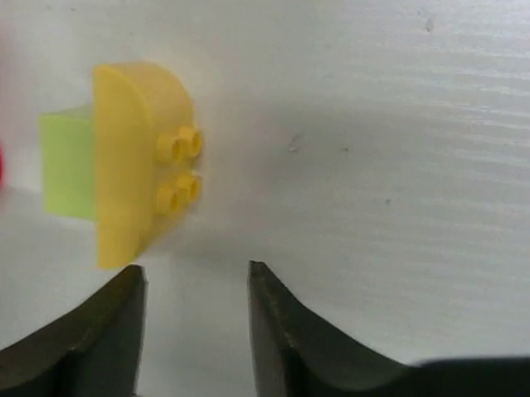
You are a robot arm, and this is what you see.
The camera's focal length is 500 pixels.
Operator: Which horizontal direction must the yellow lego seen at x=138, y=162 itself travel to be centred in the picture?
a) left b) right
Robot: b
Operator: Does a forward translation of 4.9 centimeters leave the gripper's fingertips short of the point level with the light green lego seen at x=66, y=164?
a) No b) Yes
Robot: a
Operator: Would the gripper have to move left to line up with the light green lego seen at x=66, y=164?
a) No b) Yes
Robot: b
